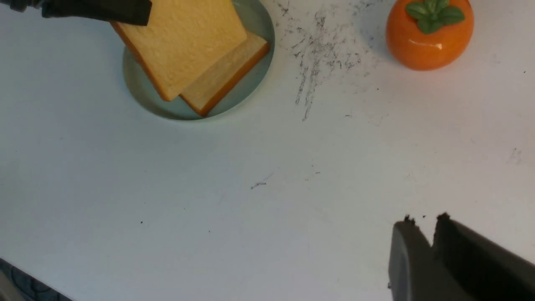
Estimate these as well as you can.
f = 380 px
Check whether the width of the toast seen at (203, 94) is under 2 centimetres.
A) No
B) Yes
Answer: A
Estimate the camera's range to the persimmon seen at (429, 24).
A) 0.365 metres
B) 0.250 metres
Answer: A
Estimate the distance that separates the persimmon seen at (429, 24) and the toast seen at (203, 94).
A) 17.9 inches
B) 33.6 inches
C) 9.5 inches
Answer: C
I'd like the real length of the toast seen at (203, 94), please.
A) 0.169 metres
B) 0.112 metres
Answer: B
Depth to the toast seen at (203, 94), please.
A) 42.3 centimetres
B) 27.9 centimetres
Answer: A
